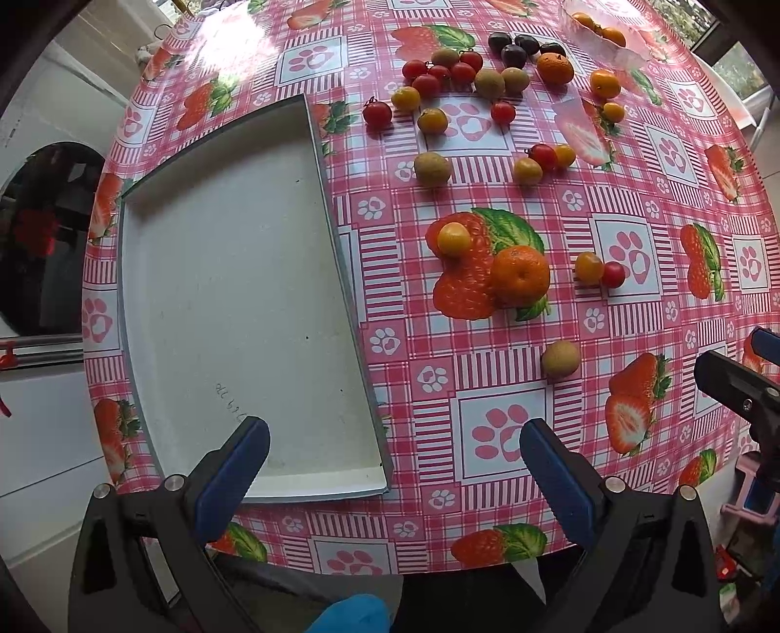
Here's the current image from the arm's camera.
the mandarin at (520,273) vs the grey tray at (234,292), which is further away The grey tray
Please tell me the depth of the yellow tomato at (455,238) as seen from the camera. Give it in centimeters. 18.4 centimetres
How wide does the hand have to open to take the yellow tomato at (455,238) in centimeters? 2.2 centimetres
